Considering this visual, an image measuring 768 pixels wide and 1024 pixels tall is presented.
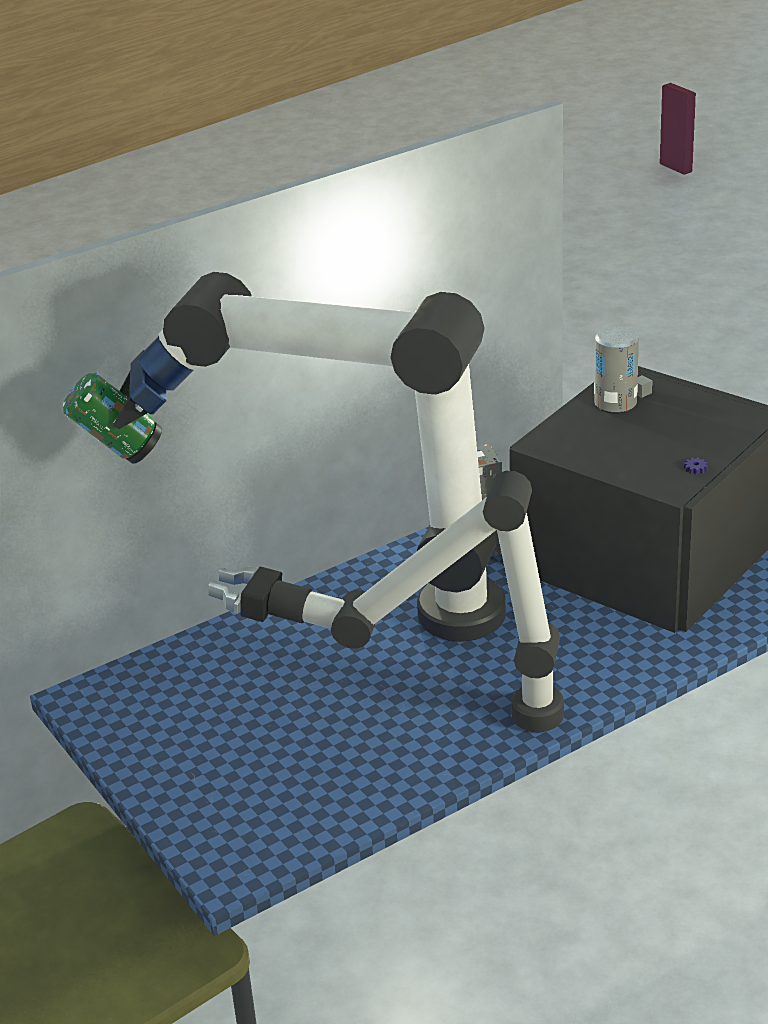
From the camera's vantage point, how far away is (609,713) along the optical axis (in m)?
2.500

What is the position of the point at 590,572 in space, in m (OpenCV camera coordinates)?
(0.315, 0.092, 2.696)

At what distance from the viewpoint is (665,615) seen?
8.661ft

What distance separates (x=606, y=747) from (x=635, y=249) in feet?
7.278

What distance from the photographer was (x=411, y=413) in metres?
3.252

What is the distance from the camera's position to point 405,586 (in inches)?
93.45

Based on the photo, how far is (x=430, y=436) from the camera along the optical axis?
8.200 ft

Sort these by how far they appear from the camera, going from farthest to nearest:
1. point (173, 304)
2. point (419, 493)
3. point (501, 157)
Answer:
point (419, 493) > point (501, 157) > point (173, 304)

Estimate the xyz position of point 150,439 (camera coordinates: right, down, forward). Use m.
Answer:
(-0.357, -0.111, 2.702)

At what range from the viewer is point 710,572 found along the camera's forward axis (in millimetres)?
2645

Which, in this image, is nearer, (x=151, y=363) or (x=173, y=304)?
(x=151, y=363)

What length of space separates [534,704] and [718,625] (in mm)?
363

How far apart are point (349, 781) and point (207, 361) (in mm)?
664

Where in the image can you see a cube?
[644,386]

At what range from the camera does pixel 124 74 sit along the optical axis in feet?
19.506

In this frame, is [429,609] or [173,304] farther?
[173,304]

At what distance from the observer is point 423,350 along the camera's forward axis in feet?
7.883

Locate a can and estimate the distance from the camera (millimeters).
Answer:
(616, 369), 2704 millimeters

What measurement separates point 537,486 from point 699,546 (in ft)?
0.865
